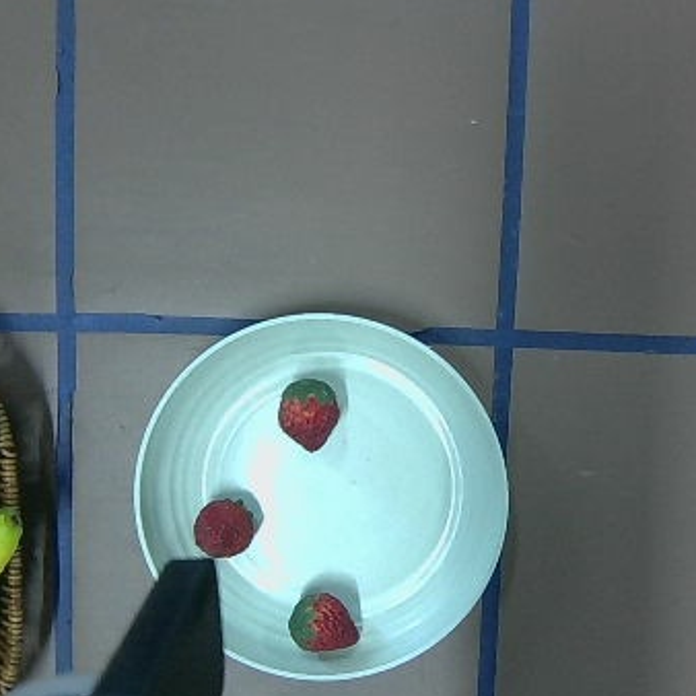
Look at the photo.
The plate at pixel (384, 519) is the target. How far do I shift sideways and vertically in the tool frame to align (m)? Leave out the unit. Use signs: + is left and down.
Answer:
[0.049, 0.132]
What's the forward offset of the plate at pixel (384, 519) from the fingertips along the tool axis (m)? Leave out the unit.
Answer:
0.345
